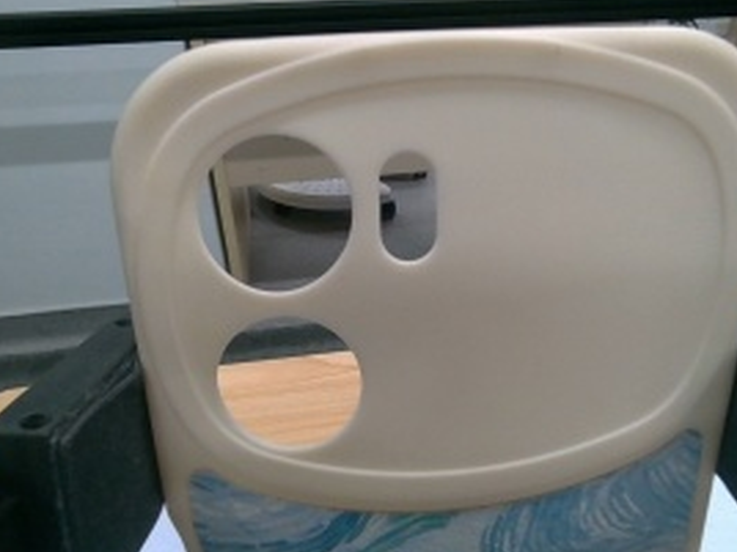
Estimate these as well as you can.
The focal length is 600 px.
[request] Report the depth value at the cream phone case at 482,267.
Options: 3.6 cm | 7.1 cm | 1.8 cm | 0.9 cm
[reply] 7.1 cm
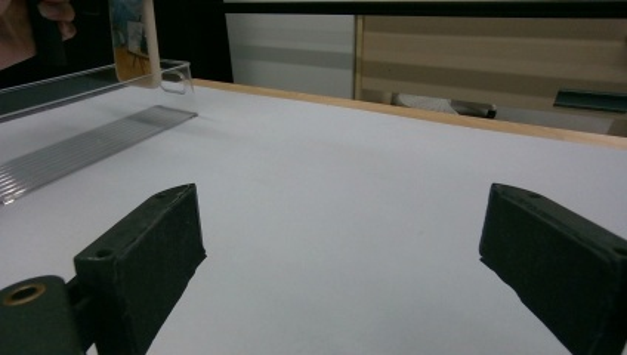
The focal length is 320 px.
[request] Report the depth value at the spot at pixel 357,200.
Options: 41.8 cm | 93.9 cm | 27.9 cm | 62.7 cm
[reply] 27.9 cm
